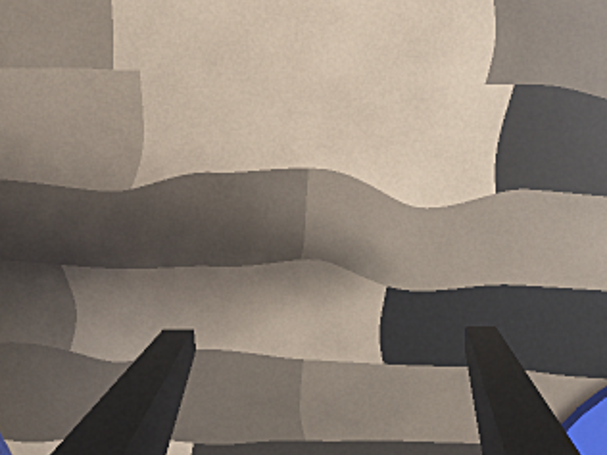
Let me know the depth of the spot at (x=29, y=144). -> ~19.6 cm
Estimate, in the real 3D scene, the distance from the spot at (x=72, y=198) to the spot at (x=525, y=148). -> ~11.9 cm
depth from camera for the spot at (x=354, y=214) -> ~19.9 cm
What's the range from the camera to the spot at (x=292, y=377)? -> ~22.4 cm
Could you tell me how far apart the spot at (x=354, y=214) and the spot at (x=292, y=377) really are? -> ~5.5 cm
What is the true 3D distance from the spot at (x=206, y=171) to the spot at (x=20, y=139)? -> ~4.7 cm
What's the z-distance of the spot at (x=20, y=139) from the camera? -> ~19.5 cm
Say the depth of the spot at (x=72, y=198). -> ~20.2 cm
